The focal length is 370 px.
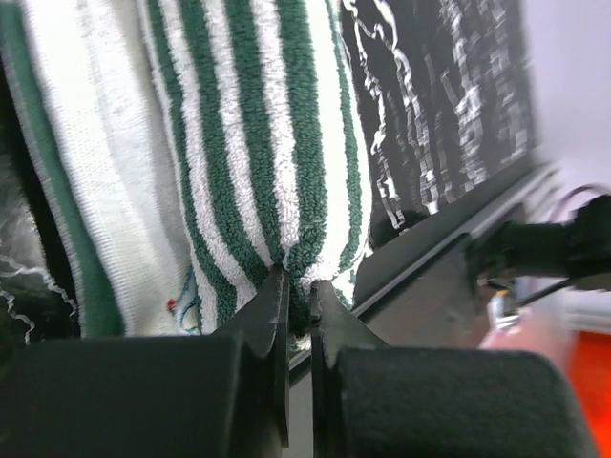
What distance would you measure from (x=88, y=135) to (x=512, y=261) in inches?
16.54

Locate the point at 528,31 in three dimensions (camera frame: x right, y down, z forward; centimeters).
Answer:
(34.3, -31.3, 57.0)

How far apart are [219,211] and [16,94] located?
8.1cm

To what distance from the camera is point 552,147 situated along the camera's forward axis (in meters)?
0.63

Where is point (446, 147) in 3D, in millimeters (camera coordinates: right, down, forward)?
(136, -83, 362)

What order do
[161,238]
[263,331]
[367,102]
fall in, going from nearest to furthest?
1. [263,331]
2. [161,238]
3. [367,102]

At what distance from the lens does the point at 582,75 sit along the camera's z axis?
1.877 ft

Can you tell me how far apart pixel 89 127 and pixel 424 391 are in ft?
0.47

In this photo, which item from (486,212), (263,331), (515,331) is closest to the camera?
(263,331)

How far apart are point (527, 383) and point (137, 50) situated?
159mm

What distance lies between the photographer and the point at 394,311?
0.29 meters

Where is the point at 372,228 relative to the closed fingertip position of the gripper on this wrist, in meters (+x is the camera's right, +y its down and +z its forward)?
(0.050, -0.022, 0.125)

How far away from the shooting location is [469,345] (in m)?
0.38

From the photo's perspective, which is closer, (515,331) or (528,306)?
(515,331)

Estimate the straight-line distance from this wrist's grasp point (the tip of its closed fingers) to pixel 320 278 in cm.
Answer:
2.4

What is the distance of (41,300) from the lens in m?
0.13

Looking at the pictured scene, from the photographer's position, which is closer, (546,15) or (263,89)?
(263,89)

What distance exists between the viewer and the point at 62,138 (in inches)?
5.15

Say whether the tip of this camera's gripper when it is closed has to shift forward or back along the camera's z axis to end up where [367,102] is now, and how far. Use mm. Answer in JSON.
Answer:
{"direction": "forward", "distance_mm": 125}

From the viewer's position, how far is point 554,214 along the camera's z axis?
0.63 m

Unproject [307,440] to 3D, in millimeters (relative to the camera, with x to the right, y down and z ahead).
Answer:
(1, 124, 220)

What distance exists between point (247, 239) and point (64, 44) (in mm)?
94

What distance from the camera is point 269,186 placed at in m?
0.12

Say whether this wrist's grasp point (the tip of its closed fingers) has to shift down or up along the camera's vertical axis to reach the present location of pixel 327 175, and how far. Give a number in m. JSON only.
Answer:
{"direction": "up", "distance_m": 0.039}

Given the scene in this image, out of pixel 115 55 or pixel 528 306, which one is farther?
pixel 528 306

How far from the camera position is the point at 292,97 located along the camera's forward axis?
0.405ft

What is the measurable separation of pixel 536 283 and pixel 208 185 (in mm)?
524
